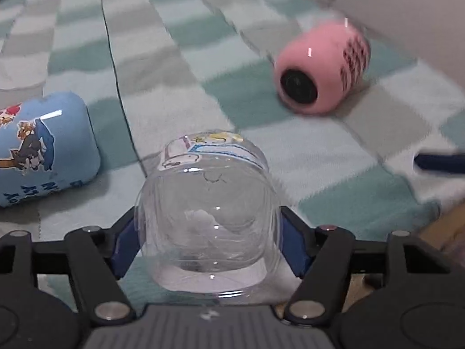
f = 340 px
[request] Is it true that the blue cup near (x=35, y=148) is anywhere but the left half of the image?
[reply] no
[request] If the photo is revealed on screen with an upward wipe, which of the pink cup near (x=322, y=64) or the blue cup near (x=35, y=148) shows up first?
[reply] the blue cup
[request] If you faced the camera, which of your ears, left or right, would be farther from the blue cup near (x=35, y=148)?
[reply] left
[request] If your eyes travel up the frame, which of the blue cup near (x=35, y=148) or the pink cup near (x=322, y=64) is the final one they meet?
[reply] the pink cup
